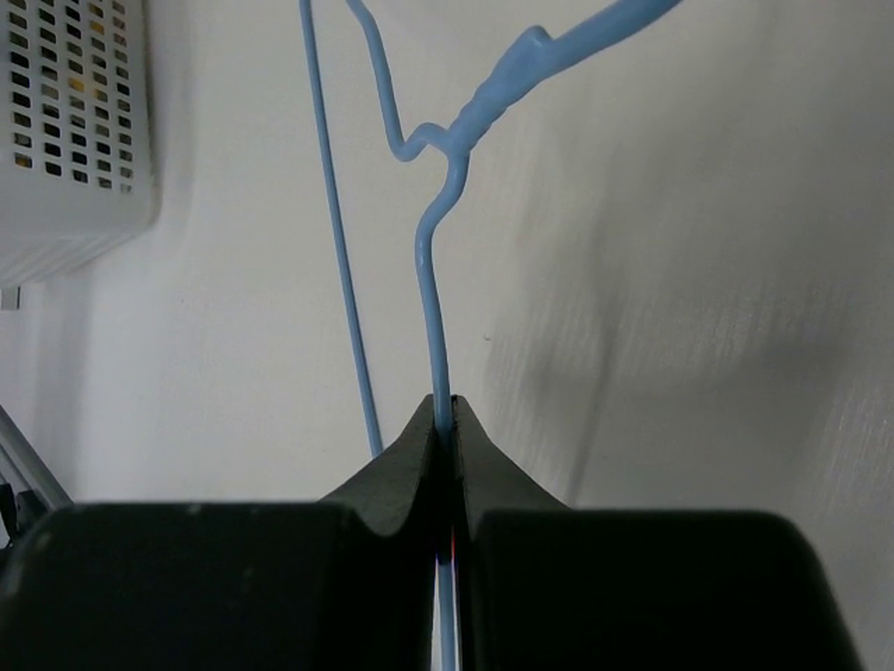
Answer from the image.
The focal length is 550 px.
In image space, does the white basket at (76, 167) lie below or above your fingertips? above
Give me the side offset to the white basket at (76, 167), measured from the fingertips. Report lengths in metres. left by 0.203
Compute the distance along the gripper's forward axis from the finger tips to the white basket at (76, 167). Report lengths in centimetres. 17.5
